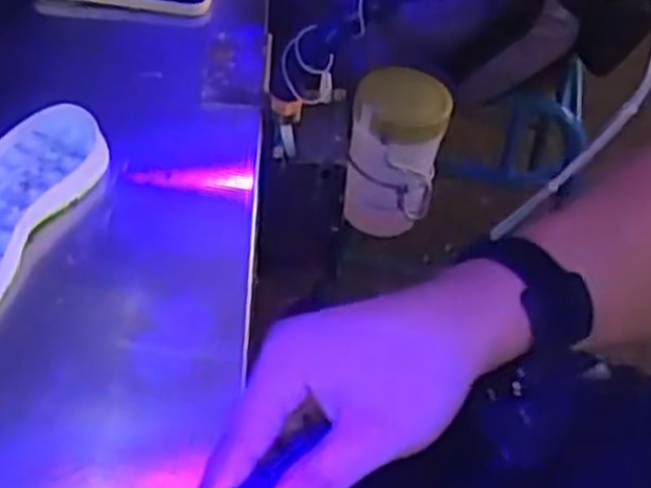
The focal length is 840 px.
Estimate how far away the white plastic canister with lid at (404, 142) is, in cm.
69.3
